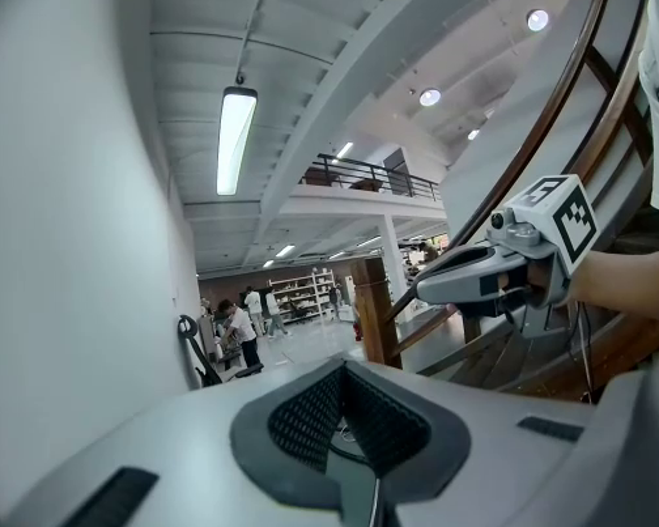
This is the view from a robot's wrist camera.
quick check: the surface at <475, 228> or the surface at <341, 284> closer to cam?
The surface at <475, 228> is in front.
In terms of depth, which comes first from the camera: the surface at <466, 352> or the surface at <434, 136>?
The surface at <466, 352> sits closer.
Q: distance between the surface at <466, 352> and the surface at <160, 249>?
About 2.05 m, straight-line.
